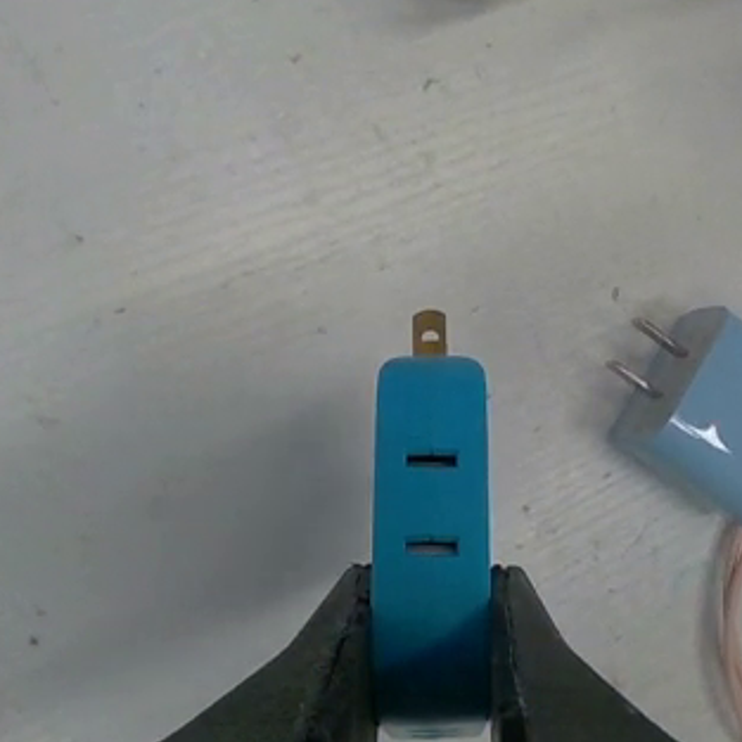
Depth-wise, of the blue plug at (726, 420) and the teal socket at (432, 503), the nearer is the teal socket.
